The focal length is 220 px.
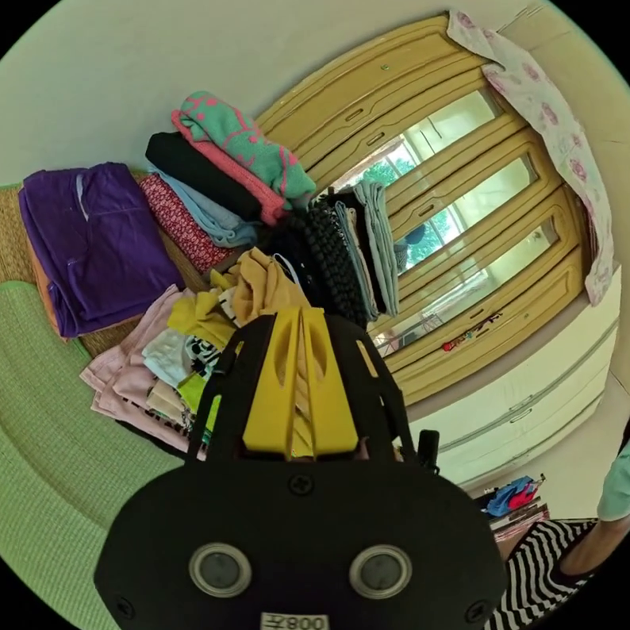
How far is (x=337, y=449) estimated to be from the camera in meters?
0.062

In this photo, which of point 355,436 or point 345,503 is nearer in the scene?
point 345,503

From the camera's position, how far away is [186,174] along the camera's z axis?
506 mm

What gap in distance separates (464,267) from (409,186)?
1.777 ft

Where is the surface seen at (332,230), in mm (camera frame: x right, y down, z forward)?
(57, -260, 662)

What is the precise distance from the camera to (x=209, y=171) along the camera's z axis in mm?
515

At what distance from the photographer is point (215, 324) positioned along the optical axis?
0.266 m

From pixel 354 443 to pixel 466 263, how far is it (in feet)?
4.445

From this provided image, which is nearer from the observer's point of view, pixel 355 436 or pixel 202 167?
pixel 355 436

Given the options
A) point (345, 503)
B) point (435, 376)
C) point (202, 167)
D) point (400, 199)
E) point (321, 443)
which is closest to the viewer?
point (345, 503)

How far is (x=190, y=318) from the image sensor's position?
0.264 meters

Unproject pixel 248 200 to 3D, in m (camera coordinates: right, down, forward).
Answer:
(-0.185, -0.328, 0.573)

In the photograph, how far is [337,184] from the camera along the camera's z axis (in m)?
0.981

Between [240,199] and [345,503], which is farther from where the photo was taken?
[240,199]

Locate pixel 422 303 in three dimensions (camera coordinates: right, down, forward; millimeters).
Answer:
(602, -67, 1175)

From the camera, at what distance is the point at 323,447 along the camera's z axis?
6.2 centimetres

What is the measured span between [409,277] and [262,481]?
48.46 inches

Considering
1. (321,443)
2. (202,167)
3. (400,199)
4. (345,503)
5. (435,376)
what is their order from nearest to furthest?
(345,503)
(321,443)
(202,167)
(400,199)
(435,376)

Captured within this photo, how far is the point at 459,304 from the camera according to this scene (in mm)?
1206

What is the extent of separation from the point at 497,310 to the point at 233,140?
156.3 centimetres

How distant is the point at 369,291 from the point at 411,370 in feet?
2.773

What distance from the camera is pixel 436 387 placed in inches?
54.55

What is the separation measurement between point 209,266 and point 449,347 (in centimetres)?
133.8
